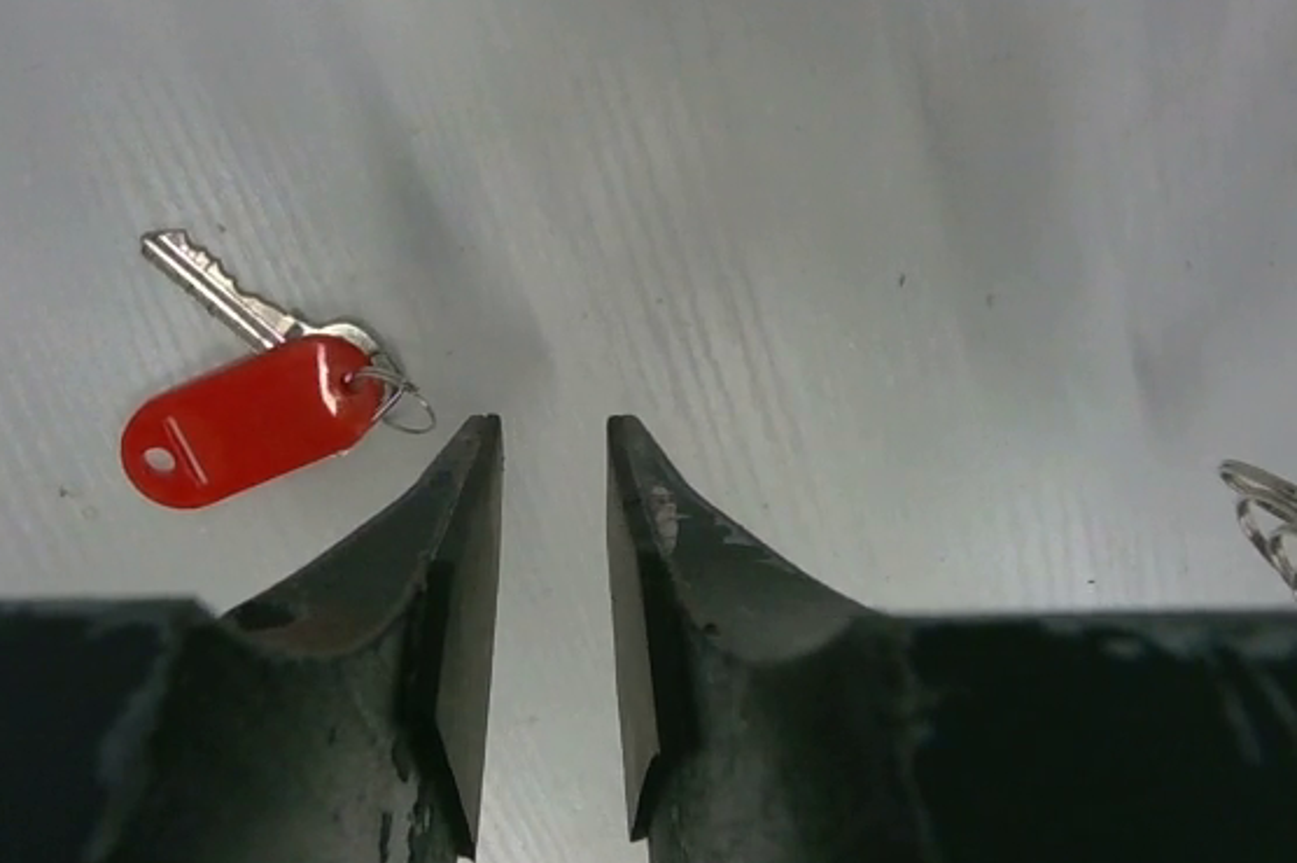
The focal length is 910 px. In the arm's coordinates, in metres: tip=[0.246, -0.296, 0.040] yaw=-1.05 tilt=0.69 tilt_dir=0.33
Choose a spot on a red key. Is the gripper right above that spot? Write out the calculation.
Red key: pixel (248, 411)
Spot straight below the gripper: (530, 391)
Offset right in the image ≈ -0.051 m
Offset up in the image ≈ 0.001 m
Image right, in the arm's axes = (cos(yaw), sin(yaw)) = (cos(-1.05), sin(-1.05)) = (0.498, -0.867)
Image up, in the arm's axes = (-sin(yaw), cos(yaw)) = (0.867, 0.498)
Move = offset right × image right + offset up × image up = -0.051 × (0.498, -0.867) + 0.001 × (0.867, 0.498) = (-0.025, 0.045) m
Goal = tip + move = (0.246, -0.296) + (-0.025, 0.045) = (0.221, -0.251) m
Distance to move = √((-0.025)² + 0.045²) = 0.051 m
Lined up (within 0.02 m)? 0.051 ≥ 0.02, so no
